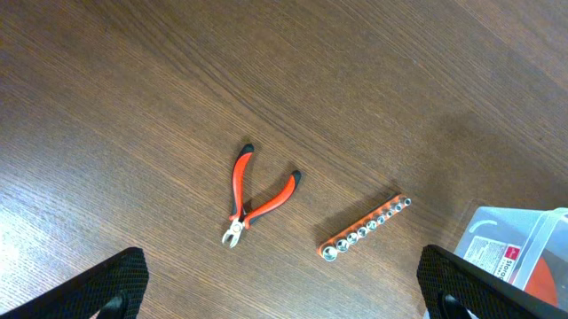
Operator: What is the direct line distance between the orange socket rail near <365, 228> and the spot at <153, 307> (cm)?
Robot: The segment joining the orange socket rail near <365, 228> and the spot at <153, 307> has a length of 24.1 cm.
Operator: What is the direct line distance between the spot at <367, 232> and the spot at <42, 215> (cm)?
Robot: The segment joining the spot at <367, 232> and the spot at <42, 215> has a length of 34.2 cm.
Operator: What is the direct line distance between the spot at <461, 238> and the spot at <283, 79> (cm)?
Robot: The segment joining the spot at <461, 238> and the spot at <283, 79> has a length of 29.3 cm.
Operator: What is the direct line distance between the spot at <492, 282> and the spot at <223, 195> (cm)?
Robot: The segment joining the spot at <492, 282> and the spot at <223, 195> has a length of 27.0 cm.
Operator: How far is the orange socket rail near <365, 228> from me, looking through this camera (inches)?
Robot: The distance from the camera to the orange socket rail near <365, 228> is 12.8 in.
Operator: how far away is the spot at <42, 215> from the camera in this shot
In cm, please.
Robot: The distance from the camera to the spot at <42, 215> is 28.1 cm.
